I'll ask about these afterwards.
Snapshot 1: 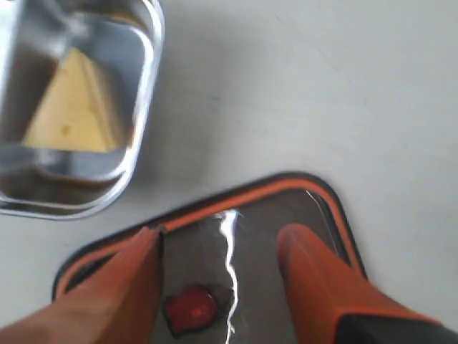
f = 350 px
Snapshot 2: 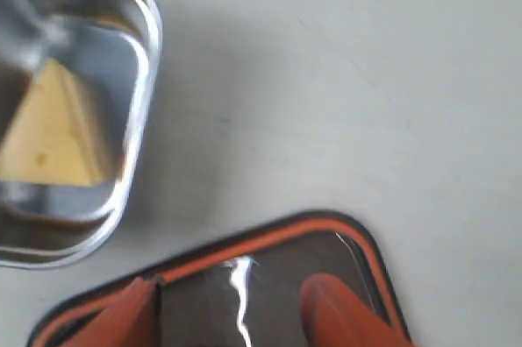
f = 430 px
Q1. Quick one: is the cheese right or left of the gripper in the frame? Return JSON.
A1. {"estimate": "left"}

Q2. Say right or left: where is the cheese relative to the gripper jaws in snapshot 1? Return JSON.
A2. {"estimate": "left"}

